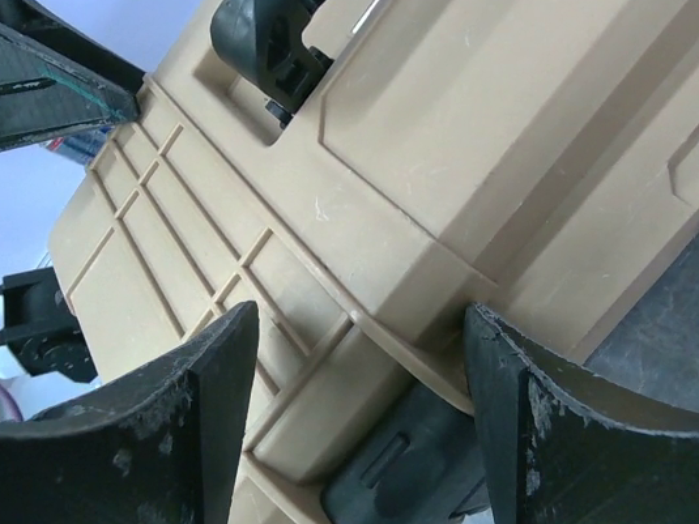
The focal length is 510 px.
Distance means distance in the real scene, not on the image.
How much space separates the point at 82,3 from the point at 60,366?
402 millimetres

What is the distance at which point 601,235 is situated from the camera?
0.136m

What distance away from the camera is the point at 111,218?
9.25 inches

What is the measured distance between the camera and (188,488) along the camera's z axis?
3.59 inches

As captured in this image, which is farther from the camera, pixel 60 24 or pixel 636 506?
pixel 60 24

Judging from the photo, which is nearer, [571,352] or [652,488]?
[652,488]

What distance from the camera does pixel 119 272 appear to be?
0.221m

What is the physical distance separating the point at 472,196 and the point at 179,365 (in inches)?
3.30

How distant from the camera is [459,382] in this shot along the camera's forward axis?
13.8 centimetres

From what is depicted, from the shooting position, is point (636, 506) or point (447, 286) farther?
point (447, 286)

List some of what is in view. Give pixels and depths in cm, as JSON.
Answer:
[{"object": "black latch", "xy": [400, 489], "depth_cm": 13.7}]

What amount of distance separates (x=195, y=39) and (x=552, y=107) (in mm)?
183

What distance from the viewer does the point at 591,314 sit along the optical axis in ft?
0.446

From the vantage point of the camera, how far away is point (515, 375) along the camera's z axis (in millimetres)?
97

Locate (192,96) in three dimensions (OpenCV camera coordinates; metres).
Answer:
(-0.070, -0.074, 0.230)

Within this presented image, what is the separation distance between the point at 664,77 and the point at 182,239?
0.170 metres

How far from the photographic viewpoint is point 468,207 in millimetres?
136

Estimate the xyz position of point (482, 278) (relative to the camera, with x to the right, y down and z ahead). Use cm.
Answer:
(3.7, 0.5, 14.2)
